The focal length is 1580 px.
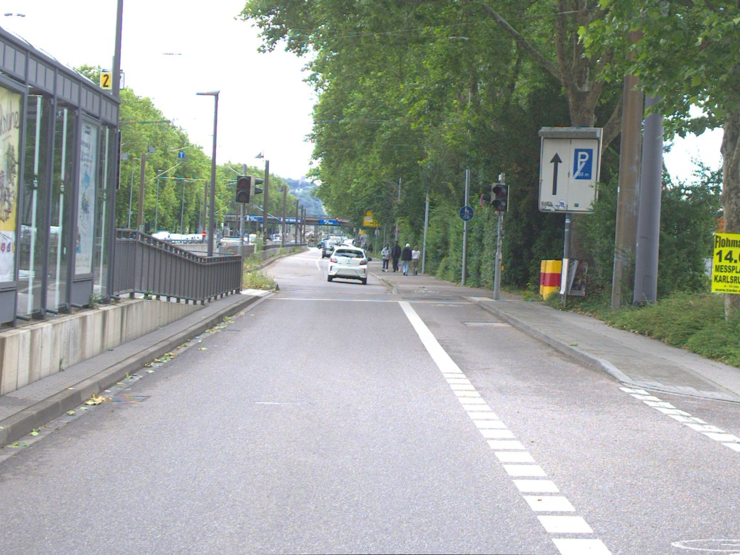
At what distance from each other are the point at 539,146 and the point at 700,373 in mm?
27155

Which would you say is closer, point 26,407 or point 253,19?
point 26,407

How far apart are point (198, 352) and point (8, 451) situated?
1033 centimetres

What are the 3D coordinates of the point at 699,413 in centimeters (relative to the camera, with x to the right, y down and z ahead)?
(314, 129, 1504)

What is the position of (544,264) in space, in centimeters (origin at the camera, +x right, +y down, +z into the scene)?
(541, -41, 4917)

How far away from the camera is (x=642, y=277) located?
33.5m

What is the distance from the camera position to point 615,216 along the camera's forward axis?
35.7 m

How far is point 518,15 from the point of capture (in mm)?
43516

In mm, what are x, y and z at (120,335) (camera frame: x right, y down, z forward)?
(-2989, 687, 19067)

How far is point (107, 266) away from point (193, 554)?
1143cm

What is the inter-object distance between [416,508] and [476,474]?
4.94ft

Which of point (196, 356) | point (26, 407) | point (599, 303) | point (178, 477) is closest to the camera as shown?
point (178, 477)

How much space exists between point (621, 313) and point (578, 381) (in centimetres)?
1483

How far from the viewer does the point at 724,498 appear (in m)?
9.78

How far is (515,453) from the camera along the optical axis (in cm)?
1167

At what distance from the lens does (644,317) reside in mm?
30085

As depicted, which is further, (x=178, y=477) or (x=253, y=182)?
(x=253, y=182)

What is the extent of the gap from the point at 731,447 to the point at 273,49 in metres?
29.0

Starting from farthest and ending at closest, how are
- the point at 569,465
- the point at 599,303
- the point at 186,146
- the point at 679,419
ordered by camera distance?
the point at 186,146, the point at 599,303, the point at 679,419, the point at 569,465

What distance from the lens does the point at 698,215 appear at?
34202 mm

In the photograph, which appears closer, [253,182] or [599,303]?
[599,303]

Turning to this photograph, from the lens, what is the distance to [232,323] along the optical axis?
28532mm

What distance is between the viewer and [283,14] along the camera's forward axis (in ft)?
129
